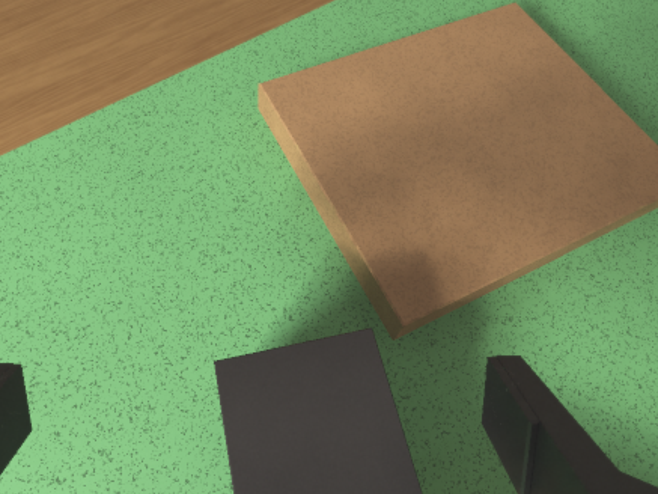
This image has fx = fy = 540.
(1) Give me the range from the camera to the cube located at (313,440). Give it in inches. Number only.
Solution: 6.2
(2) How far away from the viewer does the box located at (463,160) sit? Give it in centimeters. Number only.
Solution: 24.7
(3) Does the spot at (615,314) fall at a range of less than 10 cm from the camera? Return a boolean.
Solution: false
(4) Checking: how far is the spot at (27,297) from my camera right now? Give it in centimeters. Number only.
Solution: 21.6
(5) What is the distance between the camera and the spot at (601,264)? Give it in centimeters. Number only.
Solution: 25.4
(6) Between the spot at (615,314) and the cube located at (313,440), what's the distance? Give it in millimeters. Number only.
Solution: 157
